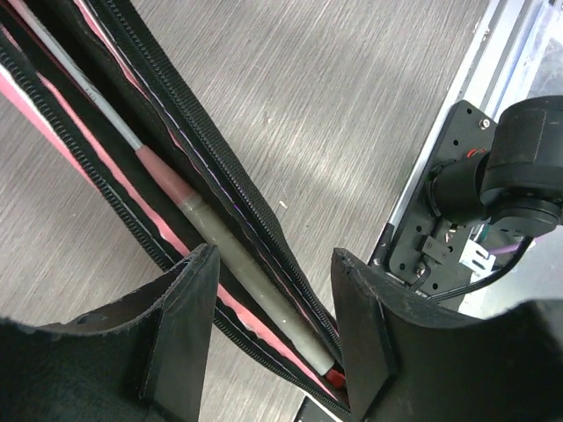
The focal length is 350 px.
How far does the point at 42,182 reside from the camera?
0.253m

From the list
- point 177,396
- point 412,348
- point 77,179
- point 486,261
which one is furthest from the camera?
point 486,261

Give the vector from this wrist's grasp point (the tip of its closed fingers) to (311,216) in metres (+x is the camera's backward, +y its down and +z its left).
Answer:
(-0.159, -0.015, -0.029)

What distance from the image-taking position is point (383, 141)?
336 millimetres

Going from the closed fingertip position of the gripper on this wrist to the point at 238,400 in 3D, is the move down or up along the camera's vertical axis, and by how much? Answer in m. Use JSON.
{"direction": "down", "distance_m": 0.133}

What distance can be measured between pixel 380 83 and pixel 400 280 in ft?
0.635

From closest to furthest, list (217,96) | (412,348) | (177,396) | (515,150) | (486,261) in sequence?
1. (412,348)
2. (177,396)
3. (515,150)
4. (217,96)
5. (486,261)

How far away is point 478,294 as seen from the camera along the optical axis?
34.8 centimetres

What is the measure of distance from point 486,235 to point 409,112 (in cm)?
15.3

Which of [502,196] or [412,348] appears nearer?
[412,348]

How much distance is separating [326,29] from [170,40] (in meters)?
0.147

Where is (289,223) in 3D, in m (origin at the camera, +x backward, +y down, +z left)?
(-0.302, 0.009, -0.006)

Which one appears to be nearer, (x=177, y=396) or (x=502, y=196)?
(x=177, y=396)

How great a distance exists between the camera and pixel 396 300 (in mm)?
87

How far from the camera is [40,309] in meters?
0.245

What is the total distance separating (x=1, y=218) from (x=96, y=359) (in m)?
0.260

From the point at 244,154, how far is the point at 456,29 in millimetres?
282

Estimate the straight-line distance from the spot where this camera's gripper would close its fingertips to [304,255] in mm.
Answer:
156

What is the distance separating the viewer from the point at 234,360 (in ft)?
0.912

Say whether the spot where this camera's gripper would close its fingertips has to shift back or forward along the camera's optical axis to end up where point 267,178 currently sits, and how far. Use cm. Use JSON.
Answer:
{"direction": "forward", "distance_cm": 15.1}

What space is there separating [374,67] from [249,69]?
5.01 inches

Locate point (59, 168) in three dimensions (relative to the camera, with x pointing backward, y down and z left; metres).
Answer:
(-0.256, -0.033, 0.167)

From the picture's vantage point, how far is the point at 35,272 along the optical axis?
0.807ft

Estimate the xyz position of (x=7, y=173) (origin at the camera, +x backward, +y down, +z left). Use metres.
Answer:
(-0.247, -0.028, 0.199)

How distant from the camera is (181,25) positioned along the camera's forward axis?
292mm

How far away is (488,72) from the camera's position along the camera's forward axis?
0.383 metres

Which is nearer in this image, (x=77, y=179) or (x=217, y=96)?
(x=77, y=179)
